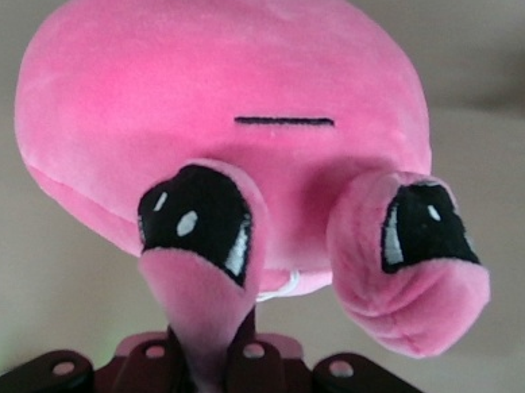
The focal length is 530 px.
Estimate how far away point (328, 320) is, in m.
0.665
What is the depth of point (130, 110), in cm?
16.8
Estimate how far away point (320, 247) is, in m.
0.174
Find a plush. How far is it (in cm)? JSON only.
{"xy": [226, 120], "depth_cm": 16.5}
